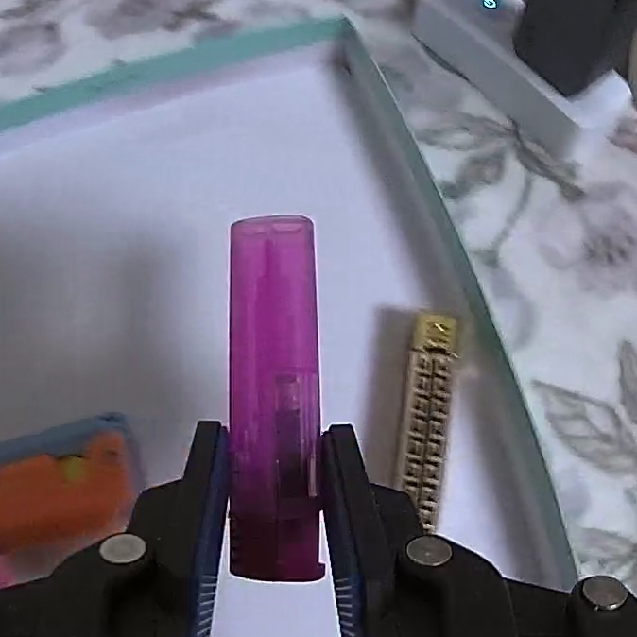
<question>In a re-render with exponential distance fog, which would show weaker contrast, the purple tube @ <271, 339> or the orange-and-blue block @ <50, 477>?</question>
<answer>the orange-and-blue block</answer>
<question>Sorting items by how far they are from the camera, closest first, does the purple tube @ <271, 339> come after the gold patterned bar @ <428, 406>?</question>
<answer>no</answer>
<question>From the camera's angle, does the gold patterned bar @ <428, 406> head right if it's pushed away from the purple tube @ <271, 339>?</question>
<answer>yes</answer>
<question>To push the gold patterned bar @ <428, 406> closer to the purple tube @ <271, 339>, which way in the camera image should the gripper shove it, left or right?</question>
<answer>left</answer>
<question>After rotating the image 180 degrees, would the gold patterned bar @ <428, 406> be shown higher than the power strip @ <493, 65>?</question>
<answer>yes</answer>
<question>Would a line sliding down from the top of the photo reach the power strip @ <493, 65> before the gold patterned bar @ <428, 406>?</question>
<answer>yes</answer>
